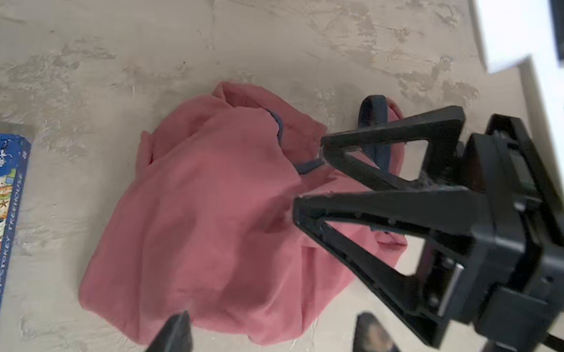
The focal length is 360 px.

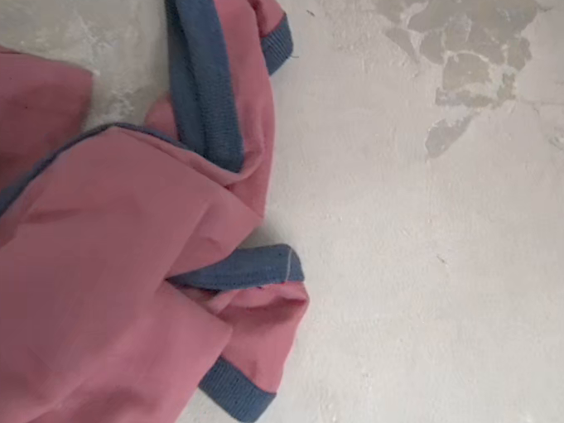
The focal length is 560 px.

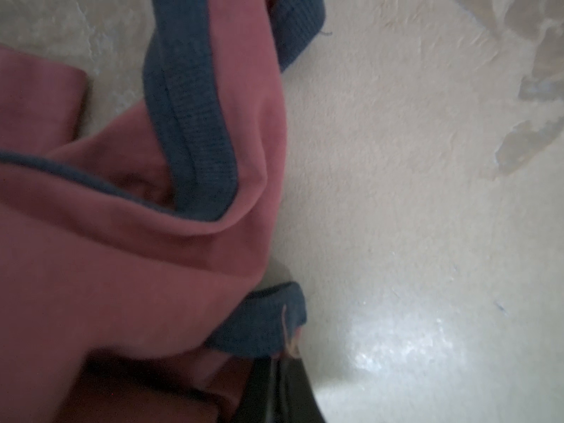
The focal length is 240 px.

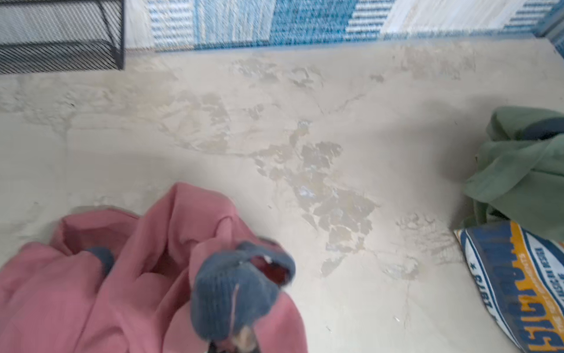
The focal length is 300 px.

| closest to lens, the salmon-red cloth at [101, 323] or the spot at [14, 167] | salmon-red cloth at [101, 323] |
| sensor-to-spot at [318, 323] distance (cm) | 34 |
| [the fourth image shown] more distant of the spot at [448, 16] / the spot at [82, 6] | spot at [448, 16] |
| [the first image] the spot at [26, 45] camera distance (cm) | 35 |
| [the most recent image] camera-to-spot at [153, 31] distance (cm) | 44 |
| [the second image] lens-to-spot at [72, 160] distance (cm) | 20 |
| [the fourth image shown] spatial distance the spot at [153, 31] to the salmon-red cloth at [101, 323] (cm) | 40 |
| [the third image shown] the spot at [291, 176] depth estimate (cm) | 10 |
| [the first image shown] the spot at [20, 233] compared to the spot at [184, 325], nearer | spot at [184, 325] |
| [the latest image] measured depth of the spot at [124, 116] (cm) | 39 |
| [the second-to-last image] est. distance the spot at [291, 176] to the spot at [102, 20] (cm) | 10 |
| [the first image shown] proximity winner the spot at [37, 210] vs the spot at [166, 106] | spot at [37, 210] |
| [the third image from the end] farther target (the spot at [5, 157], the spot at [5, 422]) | spot at [5, 157] |
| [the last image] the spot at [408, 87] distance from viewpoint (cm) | 52 |
